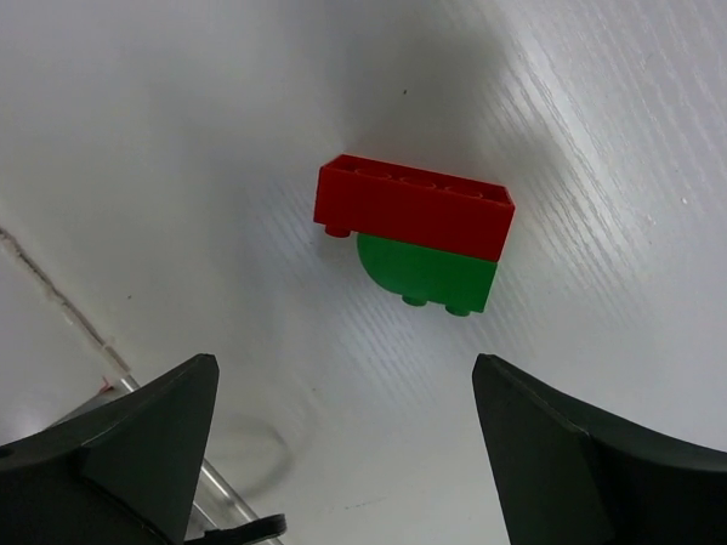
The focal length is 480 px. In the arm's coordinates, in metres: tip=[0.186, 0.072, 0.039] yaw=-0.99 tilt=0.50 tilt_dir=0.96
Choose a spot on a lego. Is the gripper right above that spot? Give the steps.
Lego: pixel (369, 197)
Where the gripper would land: (371, 296)
Error right in the image ≈ 0.002 m
Error up in the image ≈ 0.047 m
Image right, in the arm's axes = (cos(yaw), sin(yaw)) = (cos(-0.99), sin(-0.99)) = (0.549, -0.836)
Image up, in the arm's axes = (-sin(yaw), cos(yaw)) = (0.836, 0.549)
Move = error right × image right + error up × image up = 0.002 × (0.549, -0.836) + 0.047 × (0.836, 0.549) = (0.040, 0.024) m
Goal = tip + move = (0.186, 0.072) + (0.040, 0.024) = (0.226, 0.096) m
Length of the move = √(0.040² + 0.024²) = 0.047 m
Lined up (within 0.02 m)? 0.047 ≥ 0.02, so no
